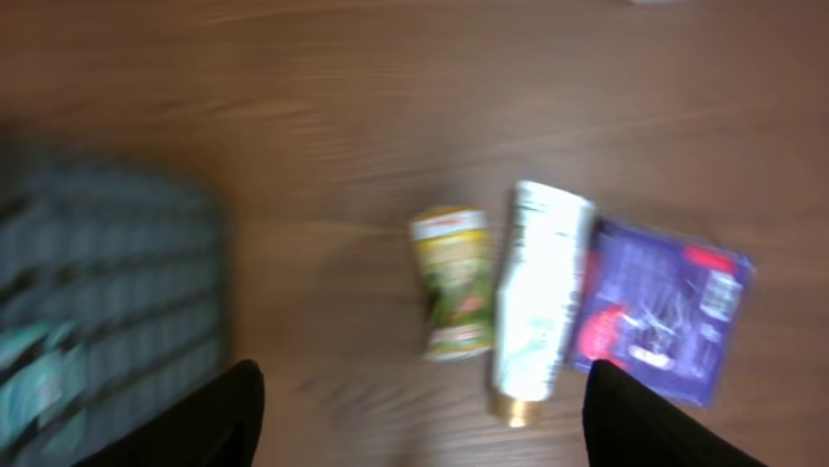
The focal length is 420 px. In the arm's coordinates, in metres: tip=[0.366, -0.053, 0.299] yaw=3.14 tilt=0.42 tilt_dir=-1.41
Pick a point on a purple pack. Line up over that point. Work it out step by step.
Purple pack: pixel (666, 283)
Going straight down, the gripper lands at: (436, 261)
Gap right in the image ~ 0.187 m
Gap up in the image ~ -0.013 m
Image right, in the arm's axes = (cos(yaw), sin(yaw)) = (cos(3.14), sin(3.14)) = (-1.000, 0.002)
Image up, in the arm's axes = (-sin(yaw), cos(yaw)) = (-0.002, -1.000)
Move = gap right * image right + gap up * image up = 0.187 * (-1.000, 0.002) + (-0.013) * (-0.002, -1.000) = (-0.187, 0.013) m
Goal = tip + move = (0.366, -0.053) + (-0.187, 0.013) = (0.179, -0.040) m
Length of the move = sqrt((-0.187)**2 + 0.013**2) = 0.187 m
Lined up already (within 0.02 m)? 0.187 >= 0.02, so no
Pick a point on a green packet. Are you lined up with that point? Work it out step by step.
Green packet: pixel (450, 238)
Going straight down, the gripper lands at: (436, 261)
Gap right in the image ~ 0.012 m
Gap up in the image ~ 0.021 m
Image right, in the arm's axes = (cos(yaw), sin(yaw)) = (cos(3.14), sin(3.14)) = (-1.000, 0.002)
Image up, in the arm's axes = (-sin(yaw), cos(yaw)) = (-0.002, -1.000)
Move = gap right * image right + gap up * image up = 0.012 * (-1.000, 0.002) + 0.021 * (-0.002, -1.000) = (-0.012, -0.021) m
Goal = tip + move = (0.366, -0.053) + (-0.012, -0.021) = (0.354, -0.074) m
Length of the move = sqrt((-0.012)**2 + (-0.021)**2) = 0.024 m
Lined up (within 0.02 m)? 0.024 >= 0.02, so no
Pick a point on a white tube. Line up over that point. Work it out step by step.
White tube: pixel (539, 289)
Going straight down, the gripper lands at: (436, 261)
Gap right in the image ~ 0.090 m
Gap up in the image ~ -0.024 m
Image right, in the arm's axes = (cos(yaw), sin(yaw)) = (cos(3.14), sin(3.14)) = (-1.000, 0.002)
Image up, in the arm's axes = (-sin(yaw), cos(yaw)) = (-0.002, -1.000)
Move = gap right * image right + gap up * image up = 0.090 * (-1.000, 0.002) + (-0.024) * (-0.002, -1.000) = (-0.090, 0.024) m
Goal = tip + move = (0.366, -0.053) + (-0.090, 0.024) = (0.276, -0.029) m
Length of the move = sqrt((-0.090)**2 + 0.024**2) = 0.093 m
Lined up already (within 0.02 m)? 0.093 >= 0.02, so no
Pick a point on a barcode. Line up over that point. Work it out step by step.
Barcode: pixel (720, 296)
Going straight down, the gripper lands at: (436, 261)
Gap right in the image ~ 0.230 m
Gap up in the image ~ -0.023 m
Image right, in the arm's axes = (cos(yaw), sin(yaw)) = (cos(3.14), sin(3.14)) = (-1.000, 0.002)
Image up, in the arm's axes = (-sin(yaw), cos(yaw)) = (-0.002, -1.000)
Move = gap right * image right + gap up * image up = 0.230 * (-1.000, 0.002) + (-0.023) * (-0.002, -1.000) = (-0.230, 0.023) m
Goal = tip + move = (0.366, -0.053) + (-0.230, 0.023) = (0.136, -0.030) m
Length of the move = sqrt((-0.230)**2 + 0.023**2) = 0.231 m
Lined up already (within 0.02 m)? 0.231 >= 0.02, so no
